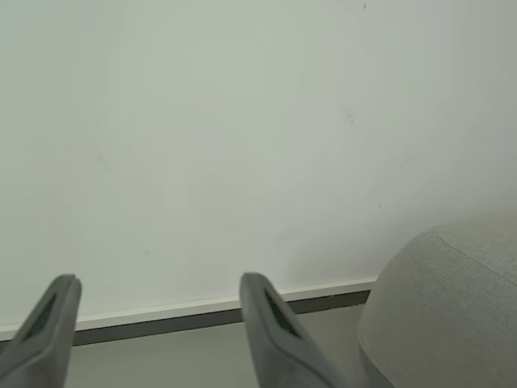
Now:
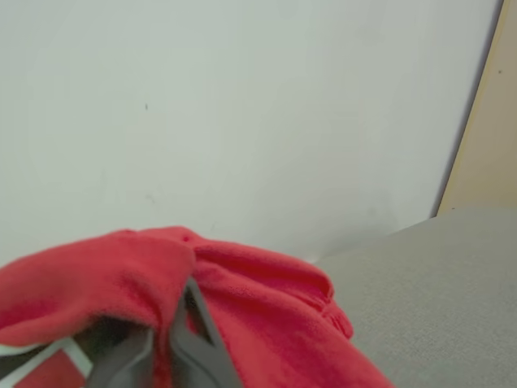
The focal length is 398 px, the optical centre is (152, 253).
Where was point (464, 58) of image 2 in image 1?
out of view
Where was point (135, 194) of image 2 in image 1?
[334, 89]
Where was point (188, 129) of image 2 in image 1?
[409, 21]
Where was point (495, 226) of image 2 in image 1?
out of view
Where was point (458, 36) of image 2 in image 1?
out of view
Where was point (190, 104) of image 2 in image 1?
out of view
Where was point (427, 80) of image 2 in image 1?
out of view
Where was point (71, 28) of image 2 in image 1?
out of view
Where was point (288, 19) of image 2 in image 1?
out of view
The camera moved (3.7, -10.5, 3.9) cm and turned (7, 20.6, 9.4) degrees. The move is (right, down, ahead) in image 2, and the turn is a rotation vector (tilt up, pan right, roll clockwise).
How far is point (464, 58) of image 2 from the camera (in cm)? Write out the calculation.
Same point in image 1: out of view, so can't triangulate
Depth ≈ 125.2 cm
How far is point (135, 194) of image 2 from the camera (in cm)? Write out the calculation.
Same point in image 1: (334, 89)
Lens distortion: small
With the camera's turn undone = (334, 89) rotated by (-7, -20.6, -9.4) degrees = (155, 141)
Disparity in y = 141 - 194 = -53 px
Pixels from centre = 141 - 253 = -112 px
Depth = (focal length · move down - pixels from centre · move ahead) / disparity = (398 · (-10.5) - (-112) · 3.9) / (-53) = (-4179 - (-436.8)) / (-53) = -3742.2 / (-53) = 70.6 cm
